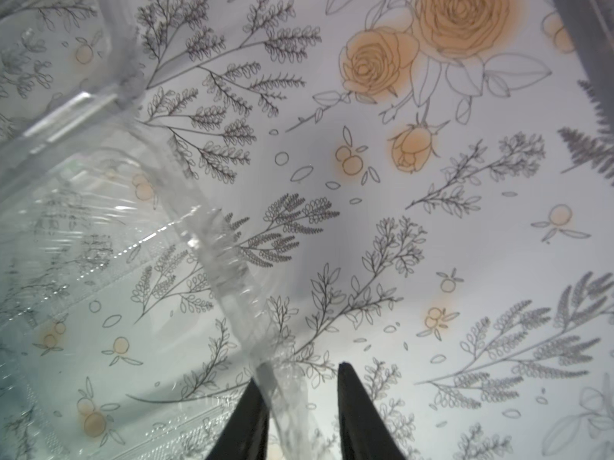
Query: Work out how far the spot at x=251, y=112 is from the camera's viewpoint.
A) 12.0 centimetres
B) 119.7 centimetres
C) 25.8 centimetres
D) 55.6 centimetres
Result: A
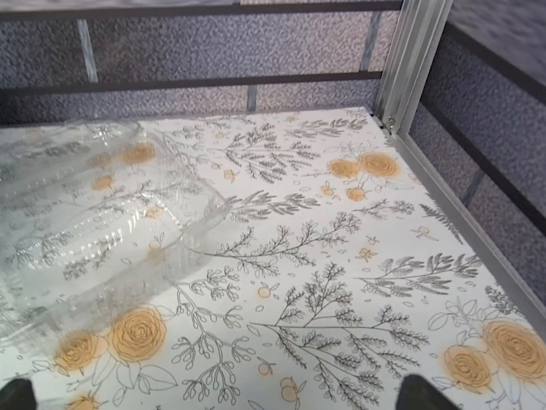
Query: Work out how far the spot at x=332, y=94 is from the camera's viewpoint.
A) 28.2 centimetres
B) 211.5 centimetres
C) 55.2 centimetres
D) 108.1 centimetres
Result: C
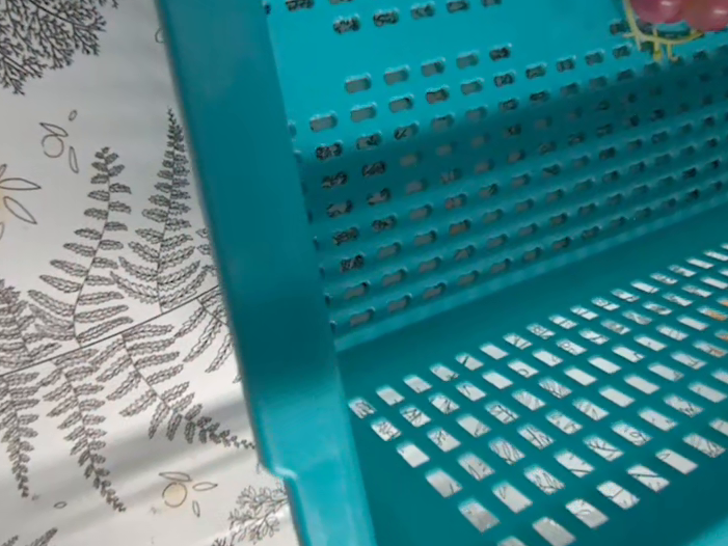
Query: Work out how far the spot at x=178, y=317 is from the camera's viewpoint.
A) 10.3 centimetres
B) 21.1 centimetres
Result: B
